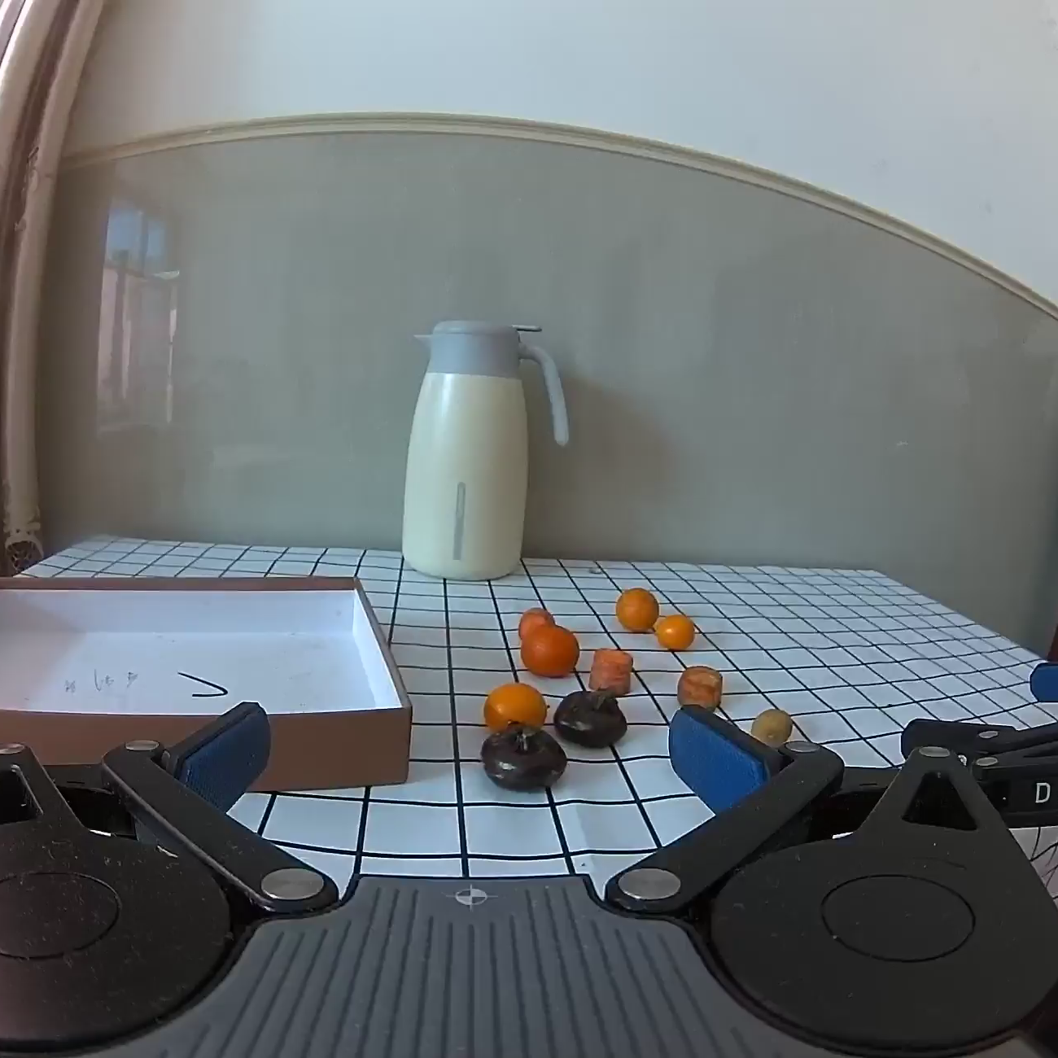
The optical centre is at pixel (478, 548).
Query: Using a camera-centered coordinate system with x forward, y right, z up, where is the cream thermos jug, in cm?
Result: 62.6, -0.6, 8.1
